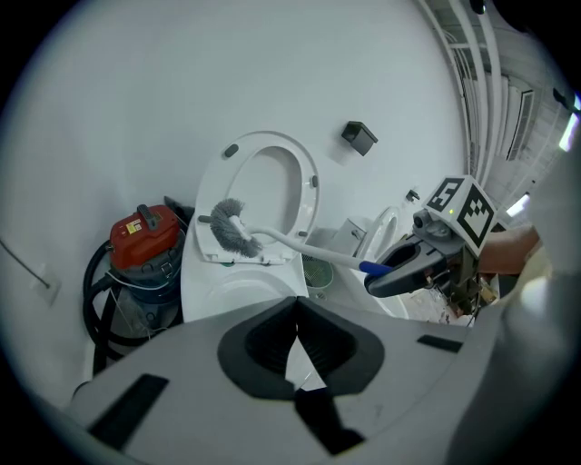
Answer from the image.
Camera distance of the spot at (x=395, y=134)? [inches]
29.1 inches
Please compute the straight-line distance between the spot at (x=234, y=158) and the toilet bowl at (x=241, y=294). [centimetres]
45.7 centimetres
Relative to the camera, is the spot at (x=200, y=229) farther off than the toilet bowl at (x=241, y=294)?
no
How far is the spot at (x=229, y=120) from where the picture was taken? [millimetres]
473 millimetres
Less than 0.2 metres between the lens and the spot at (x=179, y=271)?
no
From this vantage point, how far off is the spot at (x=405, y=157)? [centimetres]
89.7 centimetres
